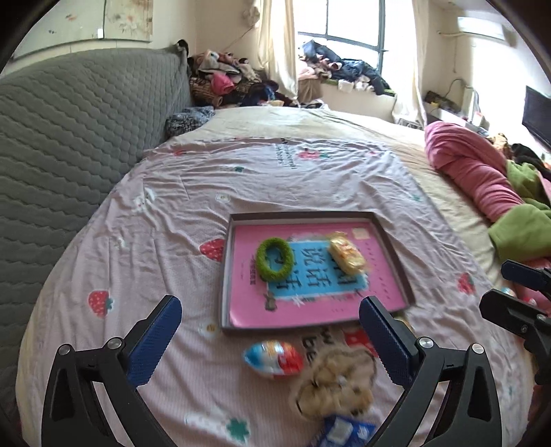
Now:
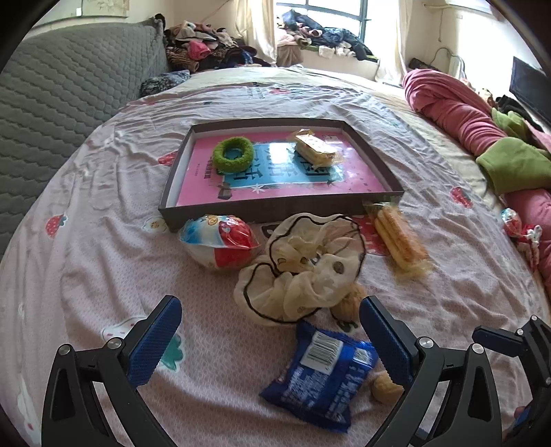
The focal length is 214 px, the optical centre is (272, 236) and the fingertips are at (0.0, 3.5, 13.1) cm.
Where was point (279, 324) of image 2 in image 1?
[316, 420]
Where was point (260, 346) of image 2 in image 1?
[300, 427]
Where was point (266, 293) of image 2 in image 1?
[310, 403]
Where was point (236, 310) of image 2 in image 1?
[285, 405]
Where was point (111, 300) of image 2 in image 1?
[184, 394]
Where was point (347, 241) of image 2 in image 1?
[365, 368]
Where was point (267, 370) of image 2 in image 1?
[305, 440]
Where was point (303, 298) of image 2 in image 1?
[333, 408]
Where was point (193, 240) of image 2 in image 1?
[257, 364]
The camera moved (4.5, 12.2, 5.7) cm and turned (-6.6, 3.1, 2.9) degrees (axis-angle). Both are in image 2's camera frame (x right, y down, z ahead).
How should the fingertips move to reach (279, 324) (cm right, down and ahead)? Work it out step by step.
Match in image 1: (316, 420)
Lens distortion: too large to triangulate
Depth by eye: about 13.6 cm
Right of the camera: about 0.5 cm
Down from the camera: about 6.0 cm
From the fingertips = (right, down, depth) - fingertips = (0.5, 6.0, 13.6) - (0.0, 3.5, 13.1) = (0.5, 2.5, 0.5) cm
Between the fingers? no
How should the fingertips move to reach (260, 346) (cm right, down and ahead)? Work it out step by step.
Match in image 1: (300, 427)
Lens distortion: too large to triangulate
Depth by eye: about 14.9 cm
Right of the camera: about -0.9 cm
Down from the camera: about 8.6 cm
From the fingertips = (right, down, depth) - fingertips = (-0.9, 8.6, 14.9) - (0.0, 3.5, 13.1) = (-0.9, 5.1, 1.8) cm
Between the fingers? no
